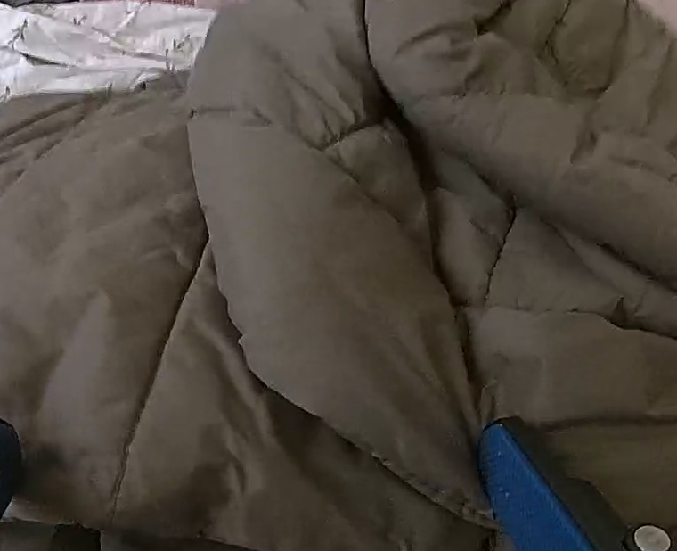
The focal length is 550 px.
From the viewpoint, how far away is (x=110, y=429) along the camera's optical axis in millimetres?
105

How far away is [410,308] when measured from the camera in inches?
4.75

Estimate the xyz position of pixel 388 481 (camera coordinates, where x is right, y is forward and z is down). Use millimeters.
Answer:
(11, 109, 43)

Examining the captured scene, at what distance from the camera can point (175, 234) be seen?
0.141 m

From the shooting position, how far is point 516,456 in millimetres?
96

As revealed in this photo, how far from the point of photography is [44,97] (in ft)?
0.642

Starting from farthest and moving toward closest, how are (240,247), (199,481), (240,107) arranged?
(240,107) → (240,247) → (199,481)

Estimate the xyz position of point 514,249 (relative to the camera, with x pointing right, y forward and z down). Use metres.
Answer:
(0.047, 0.140, -0.007)

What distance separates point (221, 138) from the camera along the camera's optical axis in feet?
0.462

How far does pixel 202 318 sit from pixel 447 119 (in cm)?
8.0

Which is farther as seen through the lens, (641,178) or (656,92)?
(656,92)

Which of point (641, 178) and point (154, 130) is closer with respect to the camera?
point (641, 178)

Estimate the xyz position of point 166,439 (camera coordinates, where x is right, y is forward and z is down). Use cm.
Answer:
(-3.4, 10.4, 3.3)

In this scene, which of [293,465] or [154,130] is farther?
[154,130]

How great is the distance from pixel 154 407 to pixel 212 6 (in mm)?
322

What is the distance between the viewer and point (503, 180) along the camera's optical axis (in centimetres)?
13.6

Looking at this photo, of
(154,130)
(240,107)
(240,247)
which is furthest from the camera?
(154,130)

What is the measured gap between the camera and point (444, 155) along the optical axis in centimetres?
14.9

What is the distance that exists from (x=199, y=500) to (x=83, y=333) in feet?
0.159

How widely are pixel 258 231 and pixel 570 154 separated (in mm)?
81

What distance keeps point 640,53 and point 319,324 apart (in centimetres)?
17.5

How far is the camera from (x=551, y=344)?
11.7 centimetres

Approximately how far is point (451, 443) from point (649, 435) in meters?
0.049
